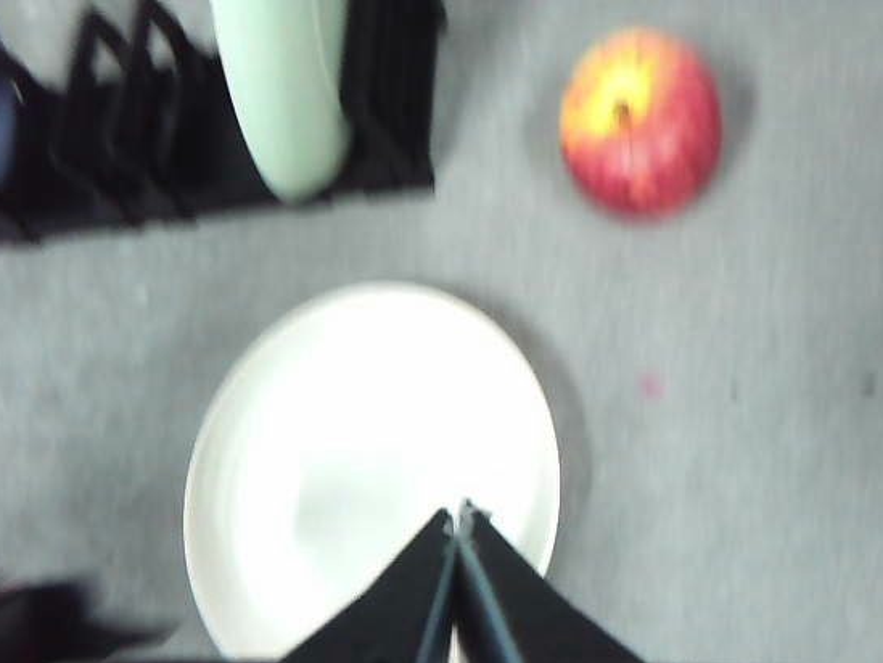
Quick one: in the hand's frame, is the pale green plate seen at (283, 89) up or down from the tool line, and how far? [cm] 7.7 cm up
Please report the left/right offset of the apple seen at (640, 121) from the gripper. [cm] 7.3 cm right
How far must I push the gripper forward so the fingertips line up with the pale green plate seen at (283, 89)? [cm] ~21.6 cm
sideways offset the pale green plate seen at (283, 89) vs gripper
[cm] 7.5 cm left
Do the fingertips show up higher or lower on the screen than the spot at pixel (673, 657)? higher
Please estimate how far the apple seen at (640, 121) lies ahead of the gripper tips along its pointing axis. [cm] ~22.2 cm
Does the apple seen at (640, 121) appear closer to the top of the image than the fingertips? yes
